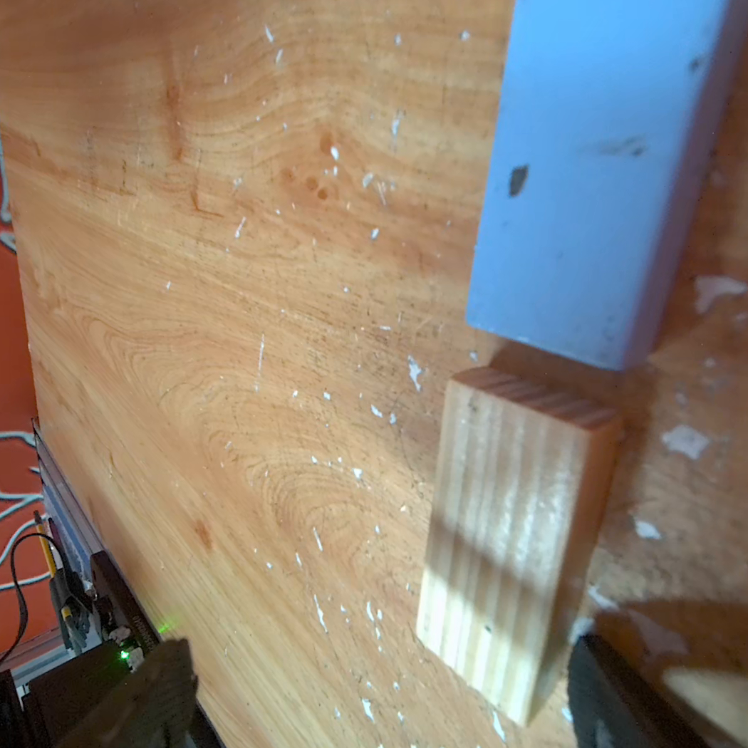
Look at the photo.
Tell me the sideways distance I'd have to cover to line up with the light-blue block seen at x=623, y=46. (Unit: cm) A rough figure will do.
right 3 cm
Determine whether the gripper is lined up with the plain wood block seen at x=528, y=441 to a tolerance of 3 cm. (Y/N)
N
What is the up/down distance the TCP must travel in the tool frame to align with the light-blue block seen at x=623, y=46 in cm? A rough figure will do.
up 10 cm
